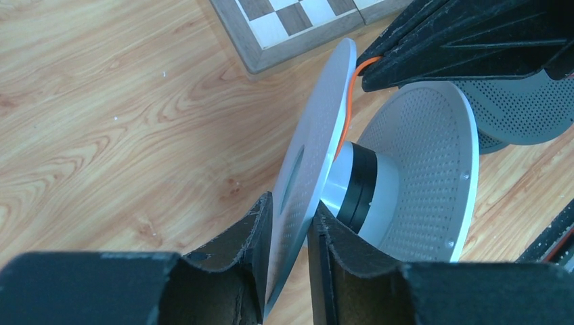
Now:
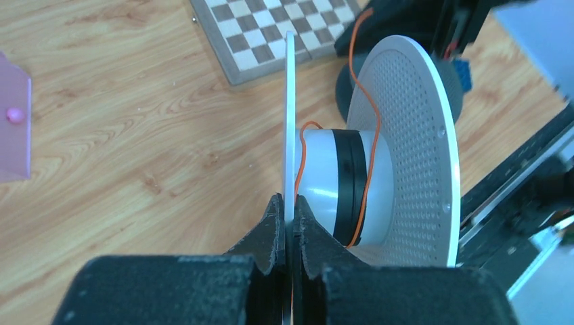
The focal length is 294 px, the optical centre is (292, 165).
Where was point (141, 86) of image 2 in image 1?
[115, 81]
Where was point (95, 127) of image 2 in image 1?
[52, 153]
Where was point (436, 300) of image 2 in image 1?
on the gripper
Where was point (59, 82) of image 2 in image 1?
out of view
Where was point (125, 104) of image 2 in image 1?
[94, 112]
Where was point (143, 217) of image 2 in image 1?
hidden
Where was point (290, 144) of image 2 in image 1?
moved
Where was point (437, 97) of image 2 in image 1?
moved
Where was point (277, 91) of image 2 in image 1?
[316, 75]
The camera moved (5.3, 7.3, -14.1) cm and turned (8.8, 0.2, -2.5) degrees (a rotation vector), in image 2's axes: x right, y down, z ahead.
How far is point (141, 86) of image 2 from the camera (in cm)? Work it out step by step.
In image 1: (115, 81)
Lens distortion: small
With the camera's turn undone = (115, 81) rotated by (-8.8, -0.2, 2.5) degrees = (122, 121)
Disparity in y = 121 - 86 = 35 px
Pixels from centre = 121 - 165 = -44 px
Depth = (focal length * move down - pixels from centre * move ahead) / disparity = (294 * 7.3 - (-44) * (-14.1)) / 35 = (2146.2 - 620.4) / 35 = 1525.8 / 35 = 43.6 cm
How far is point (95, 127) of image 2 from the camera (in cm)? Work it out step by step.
In image 1: (52, 153)
Lens distortion: small
With the camera's turn undone = (52, 153) rotated by (-8.8, -0.2, 2.5) degrees = (49, 188)
Disparity in y = 188 - 127 = 61 px
Pixels from centre = 188 - 165 = 23 px
Depth = (focal length * move down - pixels from centre * move ahead) / disparity = (294 * 7.3 - 23 * (-14.1)) / 61 = (2146.2 - (-324.3)) / 61 = 2470.5 / 61 = 40.5 cm
